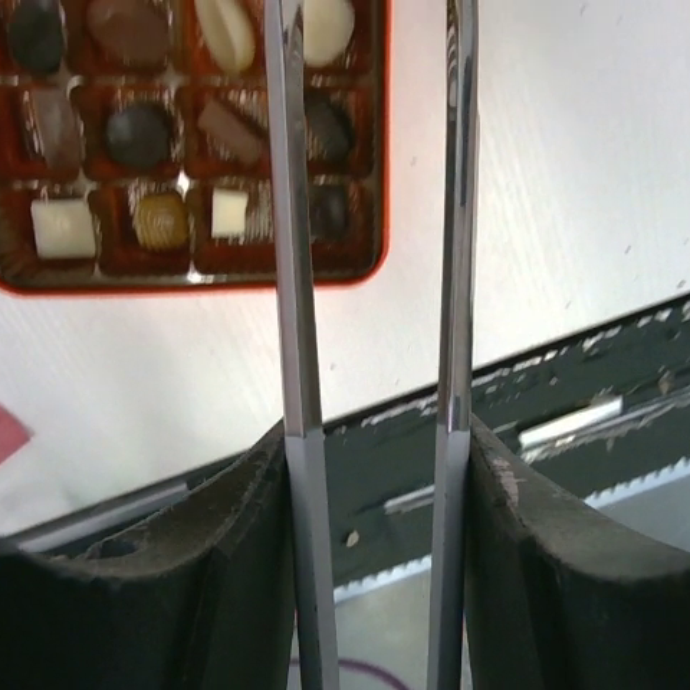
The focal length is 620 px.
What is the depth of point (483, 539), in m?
0.096
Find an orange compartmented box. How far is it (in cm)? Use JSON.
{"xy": [101, 99], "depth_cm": 27.0}
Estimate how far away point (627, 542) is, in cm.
7.4
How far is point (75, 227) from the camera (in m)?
0.282
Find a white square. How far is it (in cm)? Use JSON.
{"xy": [62, 222], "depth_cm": 28.0}
